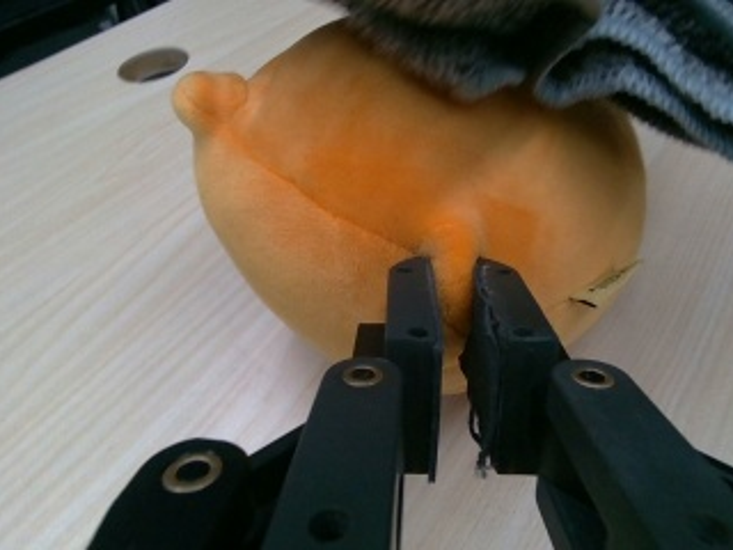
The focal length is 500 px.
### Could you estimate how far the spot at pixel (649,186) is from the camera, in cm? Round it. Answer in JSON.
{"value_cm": 24}

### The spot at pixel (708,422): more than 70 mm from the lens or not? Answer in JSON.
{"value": true}

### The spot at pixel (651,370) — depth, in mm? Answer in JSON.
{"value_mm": 174}

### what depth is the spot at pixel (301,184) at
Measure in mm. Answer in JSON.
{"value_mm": 122}

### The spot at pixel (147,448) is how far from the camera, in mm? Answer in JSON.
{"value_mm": 182}

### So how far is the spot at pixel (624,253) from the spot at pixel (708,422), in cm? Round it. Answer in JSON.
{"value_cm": 8}

